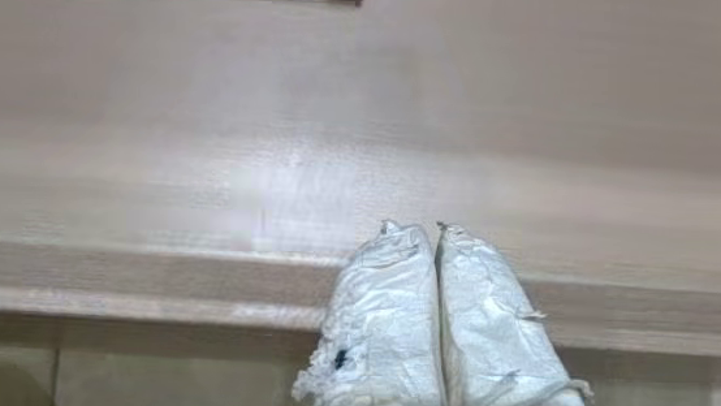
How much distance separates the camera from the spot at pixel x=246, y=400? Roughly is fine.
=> 64 centimetres, roughly.
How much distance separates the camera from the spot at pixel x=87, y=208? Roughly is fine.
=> 46 centimetres, roughly.
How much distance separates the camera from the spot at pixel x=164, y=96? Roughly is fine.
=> 47 centimetres, roughly.
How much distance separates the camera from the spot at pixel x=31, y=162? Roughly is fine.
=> 46 centimetres, roughly.
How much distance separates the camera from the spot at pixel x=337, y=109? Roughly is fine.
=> 48 centimetres, roughly.
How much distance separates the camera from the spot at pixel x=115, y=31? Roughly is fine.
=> 48 centimetres, roughly.
